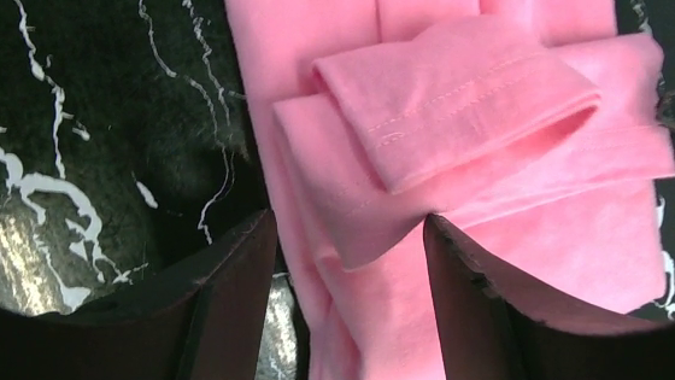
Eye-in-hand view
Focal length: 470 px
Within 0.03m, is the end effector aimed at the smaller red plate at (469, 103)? I can't see the smaller red plate here.
Where in the image can you see a pink cloth? (451, 104)
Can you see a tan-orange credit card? No.
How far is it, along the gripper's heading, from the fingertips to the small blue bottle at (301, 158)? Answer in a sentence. This photo doesn't show any small blue bottle.
